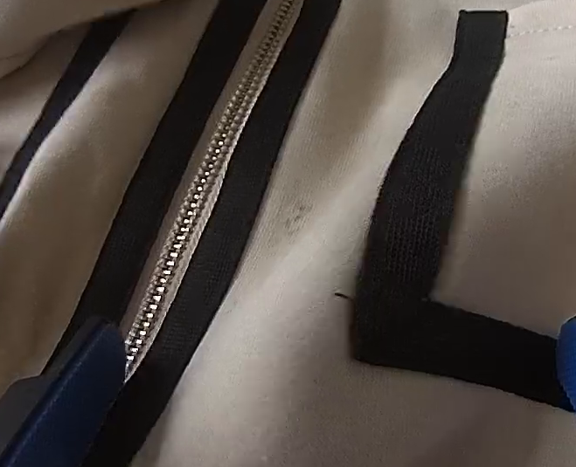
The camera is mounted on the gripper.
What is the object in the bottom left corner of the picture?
It is a dark blue finger that looks like part of the gripper.
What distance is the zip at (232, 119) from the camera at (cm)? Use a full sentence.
Looking through the camera, the zip at (232, 119) is about 14.2 cm away.
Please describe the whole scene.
A close view shows pale beige fabric, which looks like a garment, with a metal zip running diagonally between black bands. On the right, another black band makes an L-shaped corner, and there is a small faint dark mark on the fabric. Blue gripper parts show at the lower left and right edges.
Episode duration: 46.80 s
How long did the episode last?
46.80 s
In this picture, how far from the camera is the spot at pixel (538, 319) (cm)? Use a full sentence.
The spot at pixel (538, 319) appears at a camera distance of 10.6 cm.
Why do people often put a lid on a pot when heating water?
A lid keeps the heat in, so the water boils faster.
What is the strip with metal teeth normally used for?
Fastening and unfastening clothing
